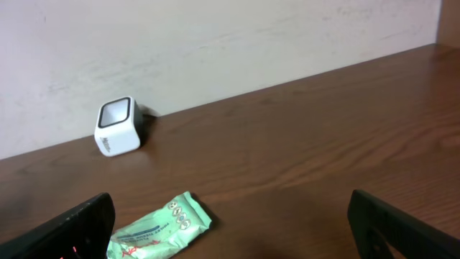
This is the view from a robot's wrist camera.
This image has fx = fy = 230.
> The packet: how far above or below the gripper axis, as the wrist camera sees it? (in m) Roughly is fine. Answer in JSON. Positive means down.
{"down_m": 0.15}
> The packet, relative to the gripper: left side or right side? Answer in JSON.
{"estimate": "left"}
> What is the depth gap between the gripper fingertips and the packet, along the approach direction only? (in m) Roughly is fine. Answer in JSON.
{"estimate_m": 0.12}
